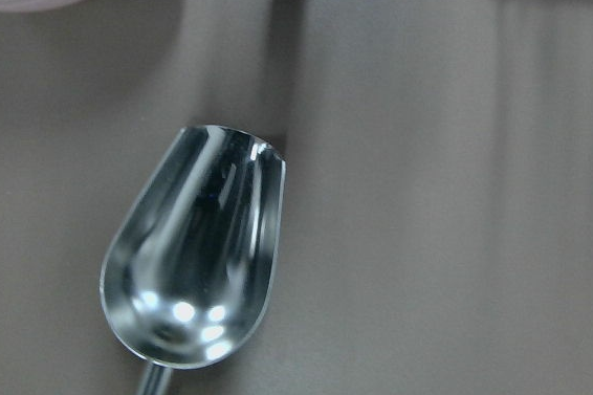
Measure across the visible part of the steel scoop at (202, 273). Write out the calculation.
True size ≈ 10.0 cm
Edges: (105, 258), (270, 284)
Size in the image = √((270 − 105)² + (284 − 258)²) = 167 px
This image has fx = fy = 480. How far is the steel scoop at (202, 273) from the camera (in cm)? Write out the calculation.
Depth = focal length × true size ÷ size in the image = 480 × 10.0 ÷ 167 = 28.7 cm
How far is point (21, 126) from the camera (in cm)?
32.4
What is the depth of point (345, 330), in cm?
32.7
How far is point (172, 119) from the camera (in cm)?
33.0
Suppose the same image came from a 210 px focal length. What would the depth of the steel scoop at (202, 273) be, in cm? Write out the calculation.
Depth = focal length × true size ÷ size in the image = 210 × 10.0 ÷ 167 = 12.6 cm
